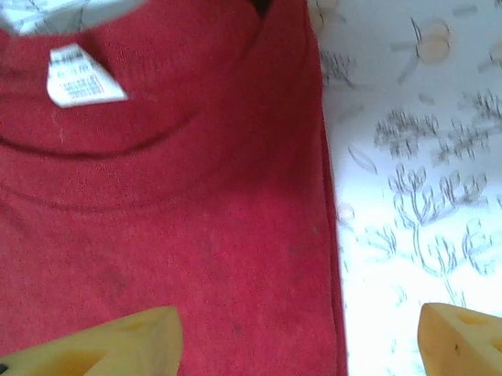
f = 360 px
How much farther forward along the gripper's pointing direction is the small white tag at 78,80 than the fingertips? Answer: ~6.7cm.
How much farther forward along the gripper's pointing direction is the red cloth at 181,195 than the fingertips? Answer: ~5.7cm.
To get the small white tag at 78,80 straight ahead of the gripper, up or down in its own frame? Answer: Up.
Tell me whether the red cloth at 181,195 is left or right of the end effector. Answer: Left.
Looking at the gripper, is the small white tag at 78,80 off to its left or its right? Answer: Left.
